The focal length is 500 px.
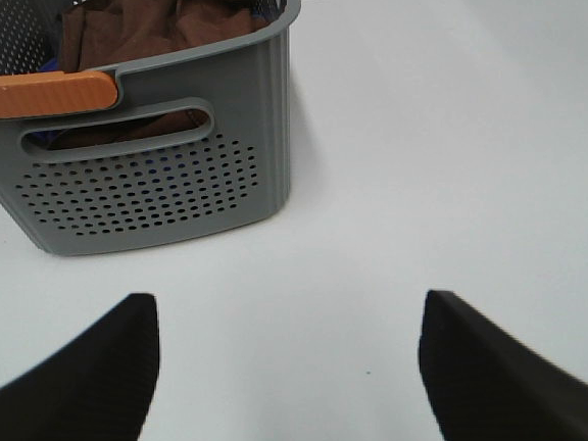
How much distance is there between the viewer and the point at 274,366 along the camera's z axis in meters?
0.374

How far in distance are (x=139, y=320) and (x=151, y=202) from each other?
0.957 ft

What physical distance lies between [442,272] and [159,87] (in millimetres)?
264

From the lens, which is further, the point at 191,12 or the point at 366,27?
the point at 366,27

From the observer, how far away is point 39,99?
0.283 meters

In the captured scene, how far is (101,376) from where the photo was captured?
8.8 centimetres

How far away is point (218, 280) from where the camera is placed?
1.375 ft

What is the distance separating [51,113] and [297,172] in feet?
0.811

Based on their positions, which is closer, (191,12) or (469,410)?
(469,410)

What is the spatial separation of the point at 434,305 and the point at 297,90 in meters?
0.486

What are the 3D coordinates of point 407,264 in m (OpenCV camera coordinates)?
(0.094, 0.037, 0.422)

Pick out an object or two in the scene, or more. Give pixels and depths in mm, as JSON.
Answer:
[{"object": "towel", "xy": [168, 18], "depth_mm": 486}, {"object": "grey perforated basket", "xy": [168, 187], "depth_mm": 375}, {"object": "orange handle", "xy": [40, 95], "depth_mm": 280}]

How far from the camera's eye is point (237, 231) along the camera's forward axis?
1.472ft

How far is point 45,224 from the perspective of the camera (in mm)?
388

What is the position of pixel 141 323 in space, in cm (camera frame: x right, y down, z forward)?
(-3.2, 2.1, 10.7)

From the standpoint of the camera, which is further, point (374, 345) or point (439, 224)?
point (439, 224)

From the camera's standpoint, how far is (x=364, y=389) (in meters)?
0.362

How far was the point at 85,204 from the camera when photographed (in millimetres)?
374
